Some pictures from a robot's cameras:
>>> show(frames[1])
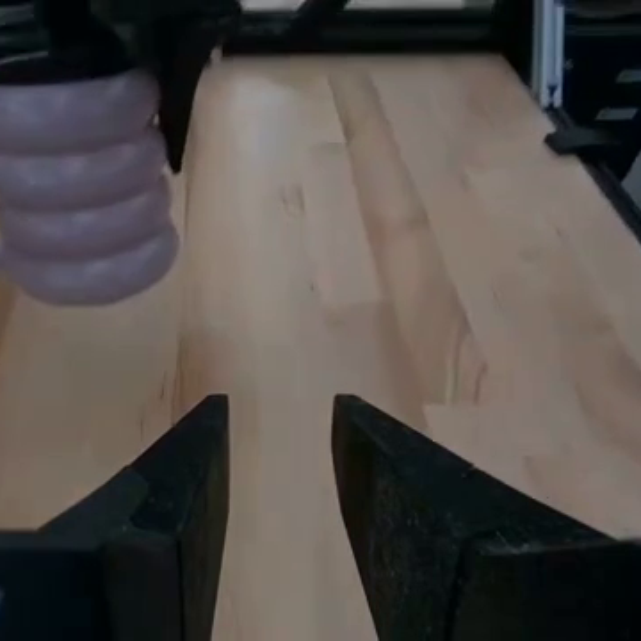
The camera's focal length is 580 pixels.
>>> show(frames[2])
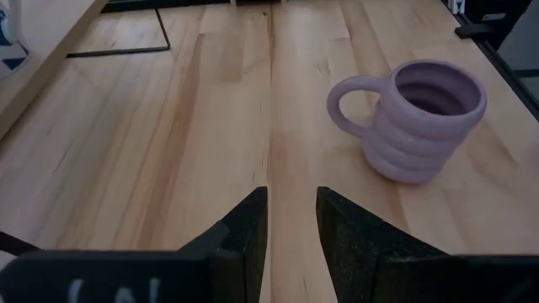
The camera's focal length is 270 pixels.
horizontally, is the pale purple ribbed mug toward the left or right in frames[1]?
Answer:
left
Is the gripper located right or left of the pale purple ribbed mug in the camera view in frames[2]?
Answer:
left
